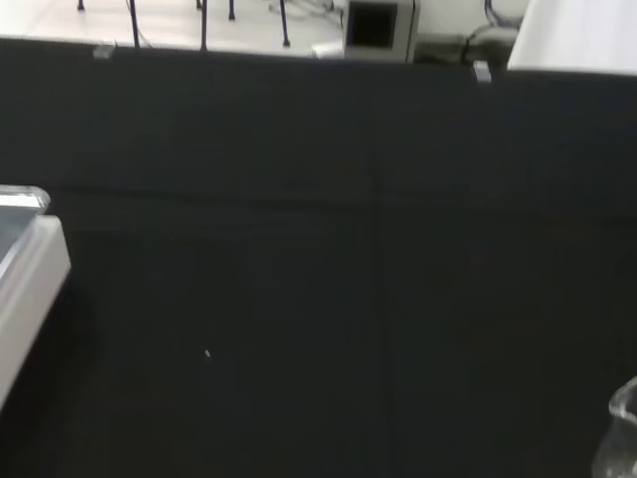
[INFO] viewer distance to pixel (3,230): 49.4 cm
[INFO] pixel (163,270) observed depth: 58.2 cm
[INFO] distance from camera to pixel (447,3): 254.3 cm
[INFO] camera-nearest of pixel (498,279) and pixel (24,115): pixel (498,279)
